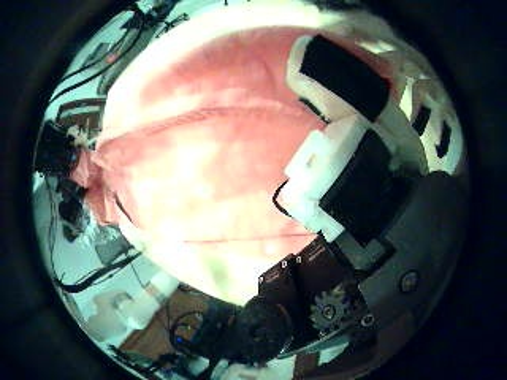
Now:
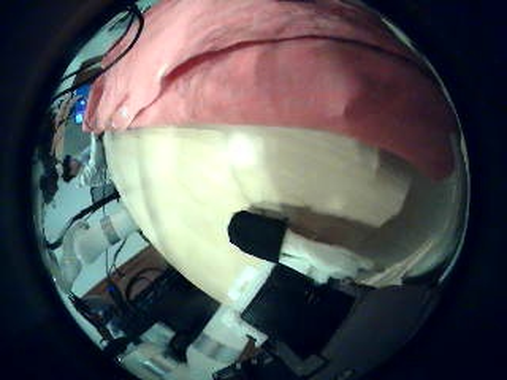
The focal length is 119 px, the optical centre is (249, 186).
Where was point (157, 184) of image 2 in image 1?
[242, 262]
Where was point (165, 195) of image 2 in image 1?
[250, 266]
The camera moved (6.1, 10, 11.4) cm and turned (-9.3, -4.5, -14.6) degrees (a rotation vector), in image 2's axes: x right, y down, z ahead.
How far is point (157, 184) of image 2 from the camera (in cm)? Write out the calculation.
In image 1: (242, 262)
Lens distortion: too large to triangulate
Estimated depth ~ 9.6 cm
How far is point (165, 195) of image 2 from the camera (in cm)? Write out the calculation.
In image 1: (250, 266)
Lens distortion: too large to triangulate
Estimated depth ~ 9.5 cm
